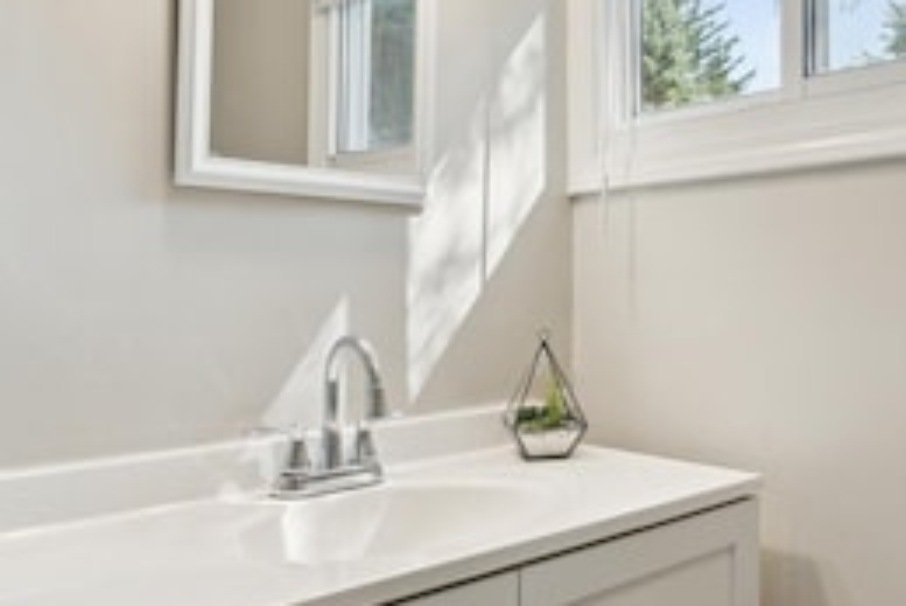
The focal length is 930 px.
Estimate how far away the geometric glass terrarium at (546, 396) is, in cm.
152.1
